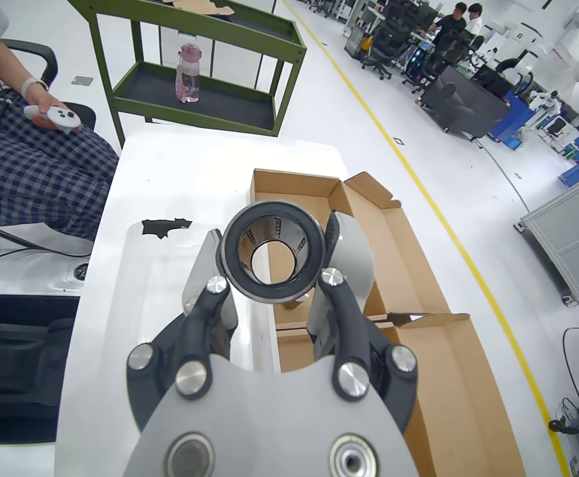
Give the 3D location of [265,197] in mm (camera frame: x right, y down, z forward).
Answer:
(-41, -74, 513)

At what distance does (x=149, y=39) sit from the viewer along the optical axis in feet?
6.345

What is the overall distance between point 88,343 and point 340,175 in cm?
64.6

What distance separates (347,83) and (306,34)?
5.340ft

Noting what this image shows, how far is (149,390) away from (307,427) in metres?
0.046

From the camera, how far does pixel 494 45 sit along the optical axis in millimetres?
2690

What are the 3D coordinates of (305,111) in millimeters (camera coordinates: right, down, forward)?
(214, -1111, 2013)

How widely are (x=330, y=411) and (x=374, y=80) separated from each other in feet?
13.459

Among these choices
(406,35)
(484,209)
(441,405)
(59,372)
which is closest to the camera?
(441,405)

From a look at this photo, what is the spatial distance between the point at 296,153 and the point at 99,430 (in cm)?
67.1

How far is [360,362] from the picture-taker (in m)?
0.061

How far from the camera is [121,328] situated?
293 mm

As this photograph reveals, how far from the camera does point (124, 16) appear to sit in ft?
1.850

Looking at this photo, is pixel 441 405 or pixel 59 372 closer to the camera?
pixel 441 405

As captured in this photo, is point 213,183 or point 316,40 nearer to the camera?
point 213,183

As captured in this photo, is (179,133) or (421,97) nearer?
(179,133)

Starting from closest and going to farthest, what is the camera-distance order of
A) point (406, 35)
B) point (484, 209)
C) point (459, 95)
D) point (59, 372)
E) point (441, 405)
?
1. point (441, 405)
2. point (59, 372)
3. point (484, 209)
4. point (459, 95)
5. point (406, 35)

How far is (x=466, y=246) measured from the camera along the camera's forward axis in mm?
1603

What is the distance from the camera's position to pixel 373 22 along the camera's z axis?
315.2 cm

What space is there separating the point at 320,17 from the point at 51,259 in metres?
6.423

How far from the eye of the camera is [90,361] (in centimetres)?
27.9

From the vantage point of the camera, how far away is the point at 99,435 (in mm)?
238

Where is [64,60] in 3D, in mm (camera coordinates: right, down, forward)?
(-1642, -1270, 1438)
